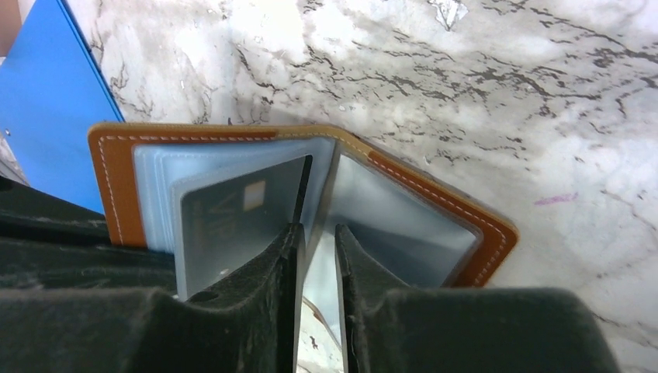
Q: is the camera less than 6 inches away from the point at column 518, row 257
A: yes
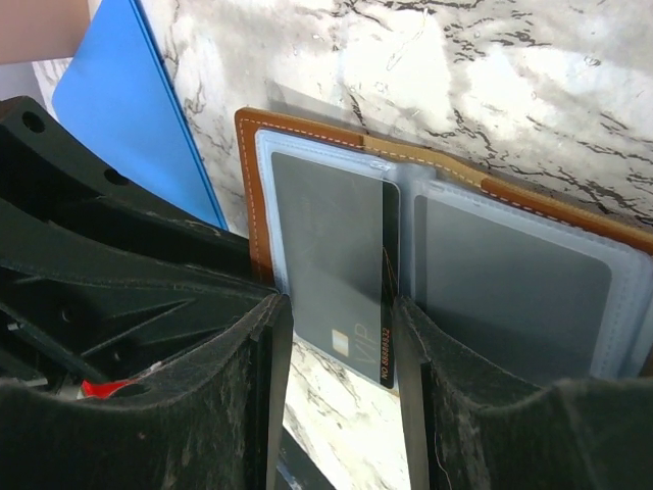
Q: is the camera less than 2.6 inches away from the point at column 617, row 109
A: no
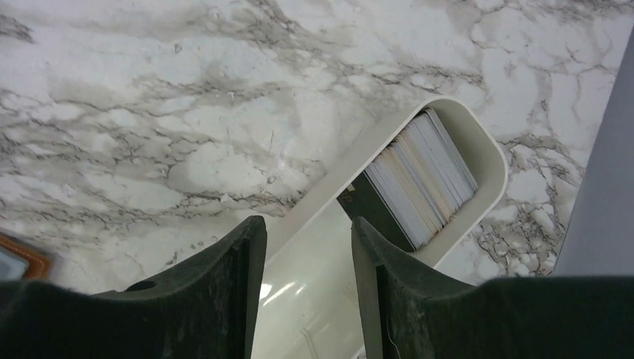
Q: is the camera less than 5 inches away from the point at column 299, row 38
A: no
